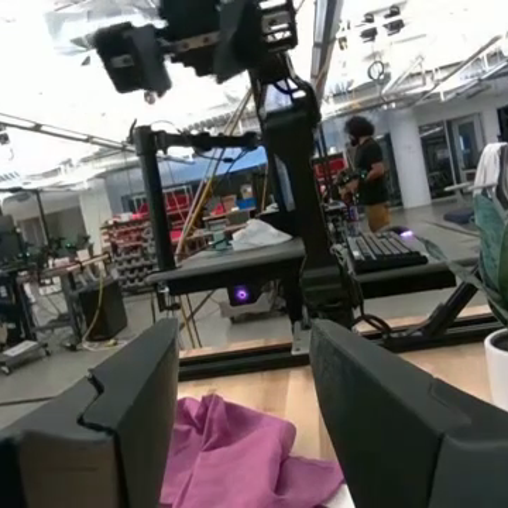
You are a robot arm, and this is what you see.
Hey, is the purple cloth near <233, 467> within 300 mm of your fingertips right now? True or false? False
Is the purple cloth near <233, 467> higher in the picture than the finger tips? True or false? False
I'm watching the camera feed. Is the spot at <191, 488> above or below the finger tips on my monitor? Below
